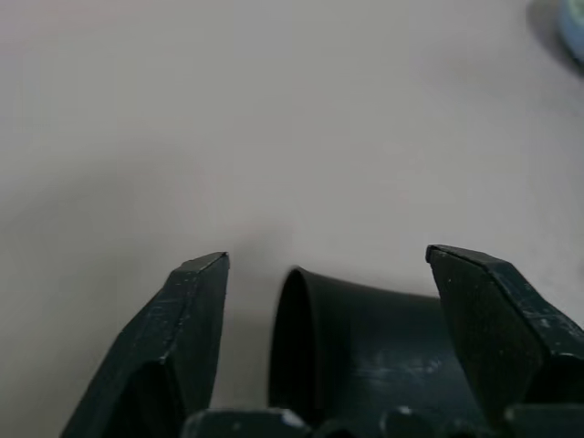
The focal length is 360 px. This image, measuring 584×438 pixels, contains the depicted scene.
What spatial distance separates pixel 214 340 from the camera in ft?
0.278

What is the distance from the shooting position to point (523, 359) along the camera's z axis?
63 mm

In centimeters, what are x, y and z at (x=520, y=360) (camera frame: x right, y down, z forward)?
(4.1, 2.5, 6.3)

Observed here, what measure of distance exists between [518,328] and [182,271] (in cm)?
6.7

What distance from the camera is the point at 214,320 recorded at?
0.280 ft

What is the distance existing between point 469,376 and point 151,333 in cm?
6.9

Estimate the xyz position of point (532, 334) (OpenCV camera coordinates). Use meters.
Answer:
(0.041, 0.020, 0.061)

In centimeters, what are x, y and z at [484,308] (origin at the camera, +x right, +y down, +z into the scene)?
(4.0, 1.8, 7.4)

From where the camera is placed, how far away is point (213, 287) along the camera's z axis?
3.42 inches

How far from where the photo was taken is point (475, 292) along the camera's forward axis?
78 mm

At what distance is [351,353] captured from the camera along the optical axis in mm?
100

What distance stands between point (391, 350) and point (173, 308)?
66mm

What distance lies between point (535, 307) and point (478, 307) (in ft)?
0.041

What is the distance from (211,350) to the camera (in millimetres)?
81

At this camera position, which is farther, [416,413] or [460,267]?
[460,267]

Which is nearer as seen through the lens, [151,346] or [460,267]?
[151,346]

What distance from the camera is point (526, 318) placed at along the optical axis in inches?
2.49

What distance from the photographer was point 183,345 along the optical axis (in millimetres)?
65

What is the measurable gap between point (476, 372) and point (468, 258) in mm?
25

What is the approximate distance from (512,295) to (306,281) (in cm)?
6.3
